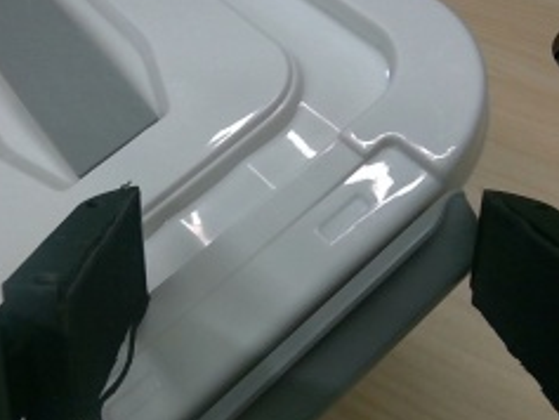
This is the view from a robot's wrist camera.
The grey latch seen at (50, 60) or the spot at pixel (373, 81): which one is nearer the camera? The spot at pixel (373, 81).
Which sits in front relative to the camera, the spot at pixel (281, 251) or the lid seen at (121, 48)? The spot at pixel (281, 251).
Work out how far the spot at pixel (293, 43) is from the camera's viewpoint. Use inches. 5.5 in.
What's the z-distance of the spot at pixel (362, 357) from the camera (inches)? 4.1 in.
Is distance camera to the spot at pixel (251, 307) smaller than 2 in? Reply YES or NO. NO.
